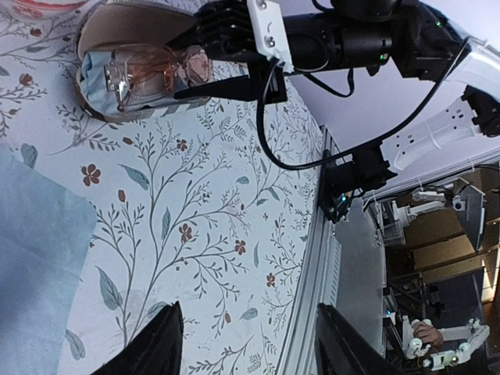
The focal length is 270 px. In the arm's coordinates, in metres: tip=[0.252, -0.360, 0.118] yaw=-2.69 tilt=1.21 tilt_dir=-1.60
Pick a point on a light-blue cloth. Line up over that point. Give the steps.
Light-blue cloth: pixel (48, 223)
Where the gripper would land: (119, 311)
Offset right in the picture: about -0.064 m
Offset up in the picture: about 0.045 m
Picture right, in the arm's axes = (cos(yaw), sin(yaw)) = (cos(-2.69), sin(-2.69)) = (-0.900, -0.436)
Picture up, in the arm's axes = (-sin(yaw), cos(yaw)) = (0.436, -0.900)
Move = offset right * picture right + offset up * picture up = -0.064 * (-0.900, -0.436) + 0.045 * (0.436, -0.900) = (0.077, -0.013) m
Target = tip + move = (0.252, -0.360) + (0.077, -0.013) = (0.329, -0.373) m
Distance to move = sqrt(0.077^2 + (-0.013)^2) = 0.078 m
Lined up before moving (within 0.02 m)? 0.078 >= 0.02, so no
